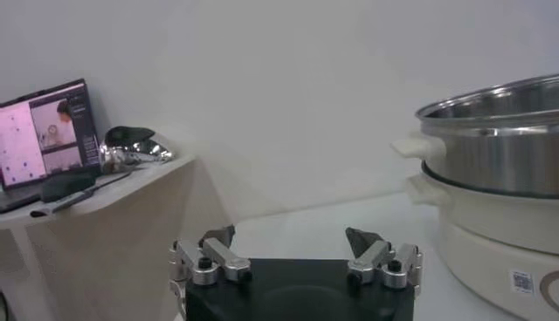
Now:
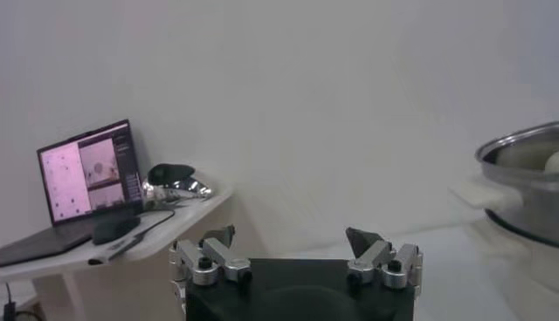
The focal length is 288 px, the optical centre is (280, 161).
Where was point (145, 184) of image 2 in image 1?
[102, 146]
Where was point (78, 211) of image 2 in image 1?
[31, 175]
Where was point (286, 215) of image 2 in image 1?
[248, 181]
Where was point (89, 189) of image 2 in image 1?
[43, 152]
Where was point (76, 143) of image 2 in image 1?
[27, 103]
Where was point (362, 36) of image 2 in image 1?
[326, 0]
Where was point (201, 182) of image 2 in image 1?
[162, 146]
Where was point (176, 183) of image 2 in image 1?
[136, 146]
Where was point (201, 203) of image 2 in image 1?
[160, 165]
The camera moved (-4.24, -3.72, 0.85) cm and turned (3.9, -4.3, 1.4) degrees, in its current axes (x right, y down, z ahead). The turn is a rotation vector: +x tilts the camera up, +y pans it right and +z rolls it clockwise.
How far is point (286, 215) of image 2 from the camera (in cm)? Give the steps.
In image 1: (248, 181)
Lens distortion: small
With the camera's turn undone = (248, 181) rotated by (-3.9, 4.3, -1.4) degrees = (270, 201)
Shift in x = 270 - 286 = -16 px
Pixels from centre = 270 - 280 = -10 px
Depth = (focal length * move right - pixels from centre * move ahead) / shift = (288 * (-4.24) - (-10) * 0.85) / (-16) = (-1221.12 - (-8.5)) / (-16) = -1212.62 / (-16) = 75.8 cm
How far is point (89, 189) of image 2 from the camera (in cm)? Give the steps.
In image 1: (43, 152)
Lens distortion: small
With the camera's turn undone = (43, 152) rotated by (-3.9, 4.3, -1.4) degrees = (77, 177)
Shift in x = 77 - 89 = -12 px
Pixels from centre = 77 - 280 = -203 px
Depth = (focal length * move right - pixels from centre * move ahead) / shift = (288 * (-4.24) - (-203) * 0.85) / (-12) = (-1221.12 - (-172.55)) / (-12) = -1048.57 / (-12) = 87.4 cm
